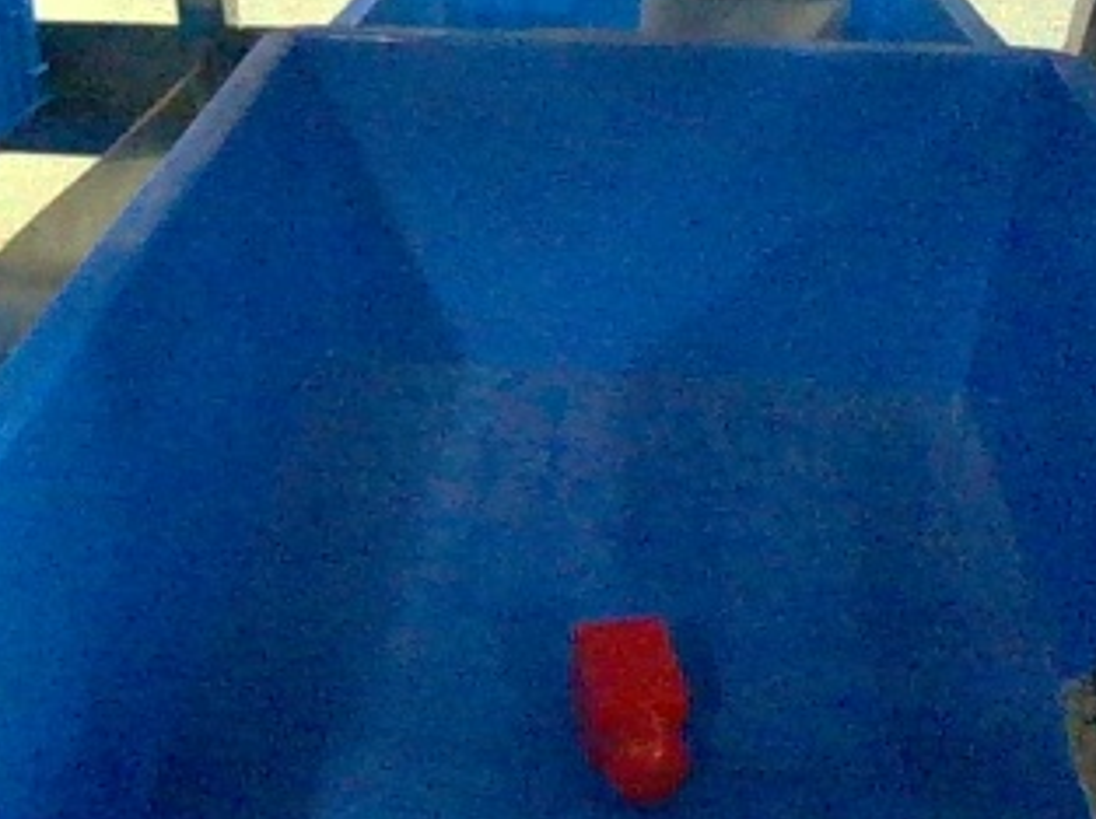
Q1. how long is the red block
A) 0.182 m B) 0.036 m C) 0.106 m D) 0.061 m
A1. D) 0.061 m

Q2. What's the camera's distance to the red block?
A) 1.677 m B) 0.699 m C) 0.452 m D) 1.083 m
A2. C) 0.452 m

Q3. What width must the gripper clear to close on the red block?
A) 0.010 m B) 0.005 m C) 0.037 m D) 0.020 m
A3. C) 0.037 m

